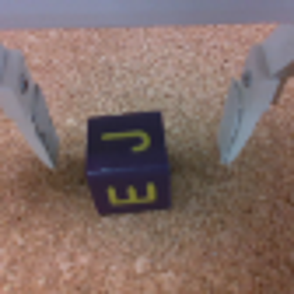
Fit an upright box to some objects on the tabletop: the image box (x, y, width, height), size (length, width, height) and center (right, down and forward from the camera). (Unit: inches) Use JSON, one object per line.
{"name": "purple letter cube", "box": [88, 112, 84, 102], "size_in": [1.4, 1.3, 1.5], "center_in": [-0.3, 0.4, 6.8]}

